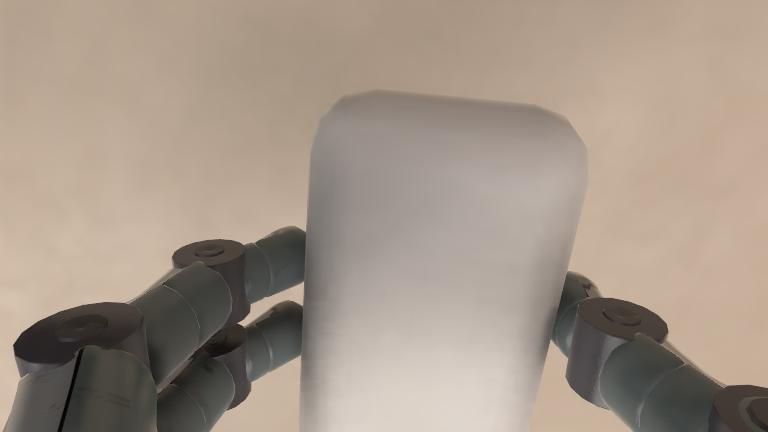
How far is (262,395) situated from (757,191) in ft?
1.005

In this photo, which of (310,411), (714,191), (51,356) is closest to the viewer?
(51,356)

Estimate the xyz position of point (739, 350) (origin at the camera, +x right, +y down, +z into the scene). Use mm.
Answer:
(211, 80, 265)

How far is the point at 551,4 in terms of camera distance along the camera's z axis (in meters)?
0.208

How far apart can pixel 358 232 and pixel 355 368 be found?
3.5 cm

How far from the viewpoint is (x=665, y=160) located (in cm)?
23.0

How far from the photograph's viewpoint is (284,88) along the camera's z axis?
0.734ft

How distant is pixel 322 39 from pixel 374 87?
33 millimetres

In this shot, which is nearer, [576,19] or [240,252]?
[240,252]

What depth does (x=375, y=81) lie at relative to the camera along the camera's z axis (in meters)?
0.221

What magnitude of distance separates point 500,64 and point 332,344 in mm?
167

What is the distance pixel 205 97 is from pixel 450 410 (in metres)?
0.192

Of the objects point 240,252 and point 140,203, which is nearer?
point 240,252

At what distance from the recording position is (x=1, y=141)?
0.778 feet

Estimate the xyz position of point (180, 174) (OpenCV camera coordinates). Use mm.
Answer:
(-109, -22, 240)

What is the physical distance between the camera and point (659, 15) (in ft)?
0.682

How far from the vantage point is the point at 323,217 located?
99mm

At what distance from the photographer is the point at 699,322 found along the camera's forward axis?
260mm

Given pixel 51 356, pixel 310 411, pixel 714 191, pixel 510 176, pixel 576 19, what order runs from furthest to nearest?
1. pixel 714 191
2. pixel 576 19
3. pixel 310 411
4. pixel 510 176
5. pixel 51 356

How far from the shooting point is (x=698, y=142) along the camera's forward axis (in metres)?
0.226

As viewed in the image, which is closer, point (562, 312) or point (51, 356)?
point (51, 356)

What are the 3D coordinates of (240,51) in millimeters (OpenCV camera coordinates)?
(-70, -80, 219)

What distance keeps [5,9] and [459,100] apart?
24.3cm
